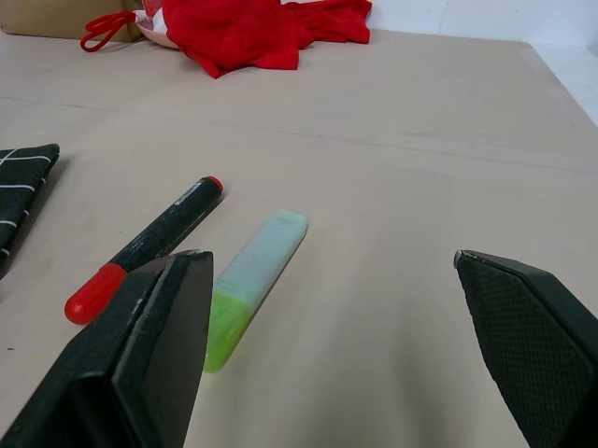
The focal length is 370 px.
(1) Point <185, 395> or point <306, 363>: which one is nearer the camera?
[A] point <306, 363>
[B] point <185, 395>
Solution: [B] point <185, 395>
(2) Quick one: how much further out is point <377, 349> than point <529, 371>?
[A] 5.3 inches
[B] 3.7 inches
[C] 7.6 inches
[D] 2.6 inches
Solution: [B] 3.7 inches
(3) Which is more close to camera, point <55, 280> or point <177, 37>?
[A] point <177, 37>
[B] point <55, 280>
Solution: [B] point <55, 280>
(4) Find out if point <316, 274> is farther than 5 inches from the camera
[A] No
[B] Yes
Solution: [B] Yes
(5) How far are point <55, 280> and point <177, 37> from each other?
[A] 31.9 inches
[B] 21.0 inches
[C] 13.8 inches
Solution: [C] 13.8 inches
